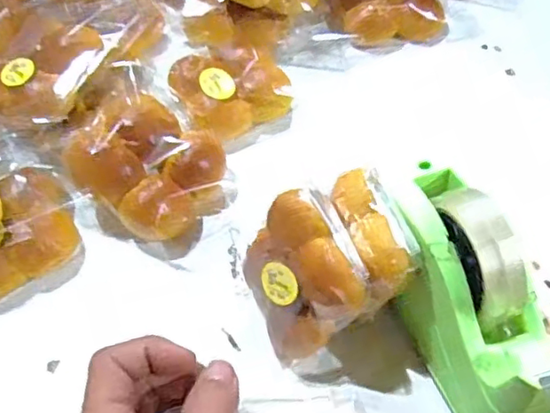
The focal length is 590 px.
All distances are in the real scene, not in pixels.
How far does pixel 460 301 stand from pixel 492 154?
0.775 feet

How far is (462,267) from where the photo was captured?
0.39 metres

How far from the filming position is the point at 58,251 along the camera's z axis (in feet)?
1.58

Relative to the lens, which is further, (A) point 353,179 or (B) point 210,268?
(B) point 210,268

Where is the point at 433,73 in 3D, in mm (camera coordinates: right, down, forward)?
(167, -141, 622)

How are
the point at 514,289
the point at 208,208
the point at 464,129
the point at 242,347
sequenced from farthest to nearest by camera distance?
the point at 464,129 → the point at 208,208 → the point at 242,347 → the point at 514,289

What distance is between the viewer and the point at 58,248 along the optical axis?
0.48 m

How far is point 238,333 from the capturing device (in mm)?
463

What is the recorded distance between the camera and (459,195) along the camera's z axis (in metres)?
0.39

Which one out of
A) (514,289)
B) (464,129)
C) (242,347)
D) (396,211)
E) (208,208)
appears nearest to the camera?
(514,289)

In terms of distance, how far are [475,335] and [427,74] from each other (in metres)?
0.33

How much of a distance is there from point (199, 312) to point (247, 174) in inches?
5.28

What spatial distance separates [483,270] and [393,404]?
134 mm

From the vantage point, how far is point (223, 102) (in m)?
0.55

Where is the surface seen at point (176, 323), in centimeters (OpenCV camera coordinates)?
(-7.8, 9.3, 46.7)

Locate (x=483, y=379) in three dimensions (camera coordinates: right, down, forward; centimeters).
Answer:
(13.5, 11.2, 38.0)

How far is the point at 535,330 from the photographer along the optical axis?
393 mm

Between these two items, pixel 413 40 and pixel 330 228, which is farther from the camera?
pixel 413 40

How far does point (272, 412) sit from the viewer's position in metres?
0.43

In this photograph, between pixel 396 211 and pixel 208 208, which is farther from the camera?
pixel 208 208

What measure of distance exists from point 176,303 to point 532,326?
0.871 feet

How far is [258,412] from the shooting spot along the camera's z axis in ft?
1.41

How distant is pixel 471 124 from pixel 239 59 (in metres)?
0.24
